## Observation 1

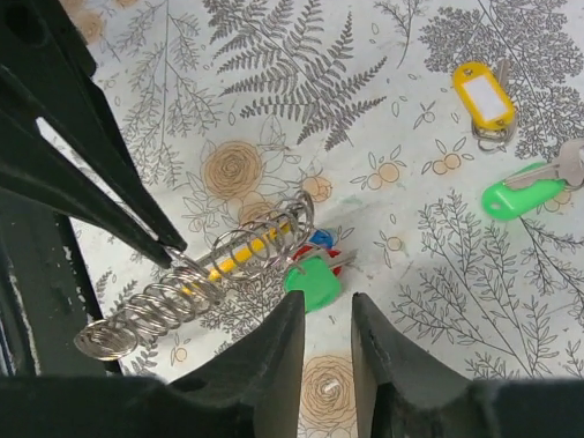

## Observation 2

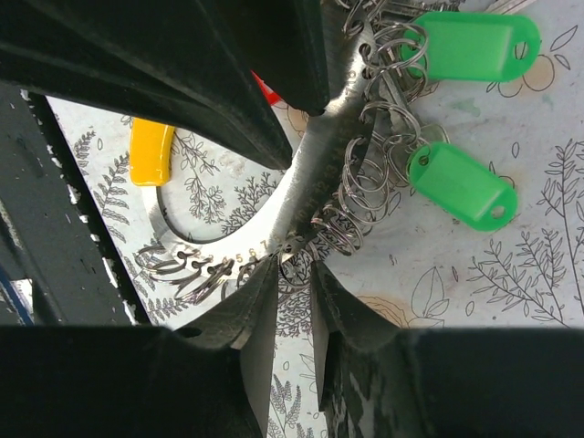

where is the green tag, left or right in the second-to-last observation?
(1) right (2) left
(1) right
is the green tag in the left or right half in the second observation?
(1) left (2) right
(2) right
